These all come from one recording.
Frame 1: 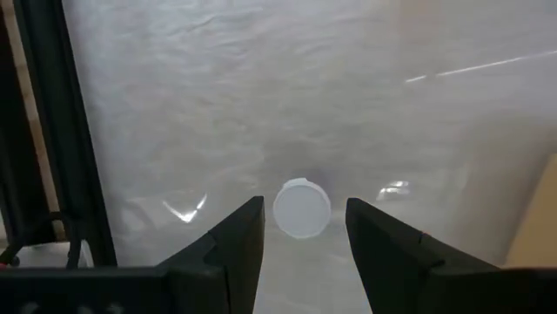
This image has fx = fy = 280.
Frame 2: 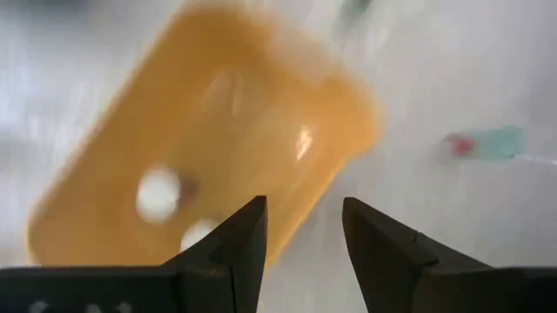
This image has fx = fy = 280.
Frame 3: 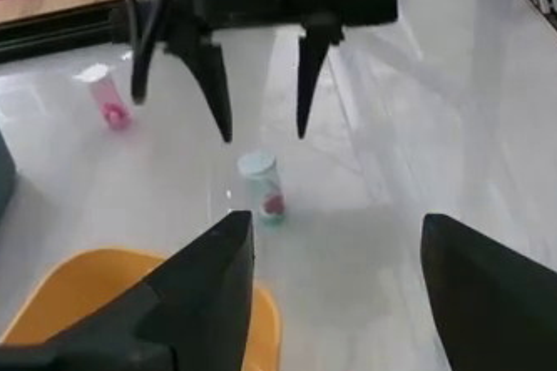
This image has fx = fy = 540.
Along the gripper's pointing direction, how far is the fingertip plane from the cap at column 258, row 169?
Around 0.246 m.
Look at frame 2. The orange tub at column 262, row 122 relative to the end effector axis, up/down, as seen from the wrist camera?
0.001 m up.
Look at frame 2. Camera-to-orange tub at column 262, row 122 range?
Around 0.246 m.
